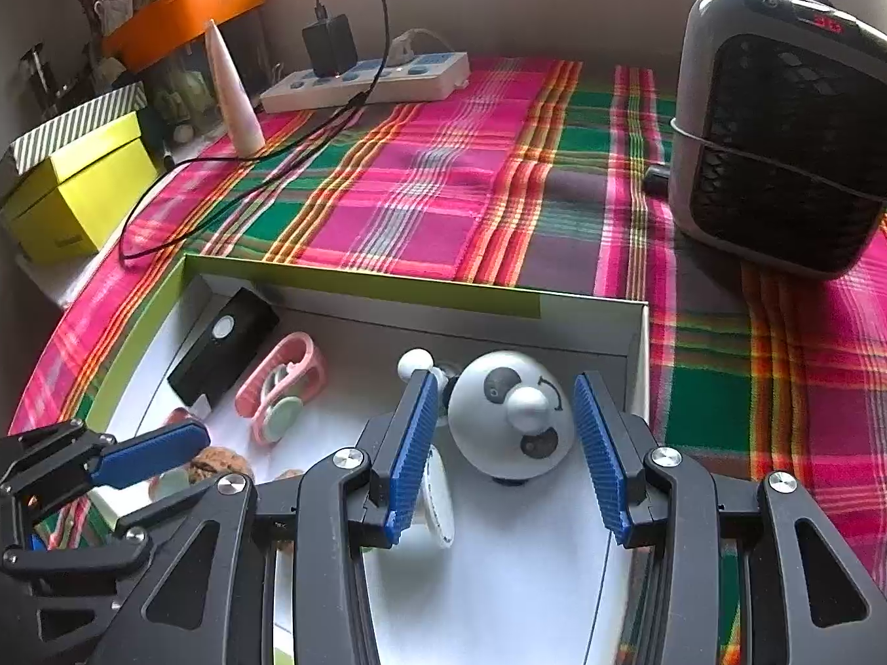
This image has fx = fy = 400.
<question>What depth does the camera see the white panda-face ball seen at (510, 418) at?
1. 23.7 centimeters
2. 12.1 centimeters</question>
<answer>2.</answer>
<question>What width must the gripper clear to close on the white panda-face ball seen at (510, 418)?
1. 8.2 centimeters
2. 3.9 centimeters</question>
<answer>2.</answer>
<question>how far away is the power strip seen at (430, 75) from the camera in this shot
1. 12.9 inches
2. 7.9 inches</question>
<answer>1.</answer>
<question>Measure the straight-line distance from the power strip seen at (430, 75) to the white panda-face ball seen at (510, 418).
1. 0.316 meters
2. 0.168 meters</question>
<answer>1.</answer>
